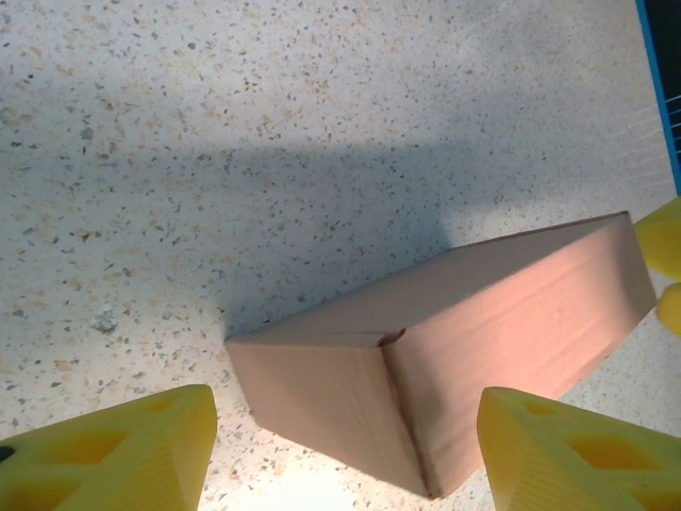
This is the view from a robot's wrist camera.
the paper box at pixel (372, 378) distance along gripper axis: 0.008 metres
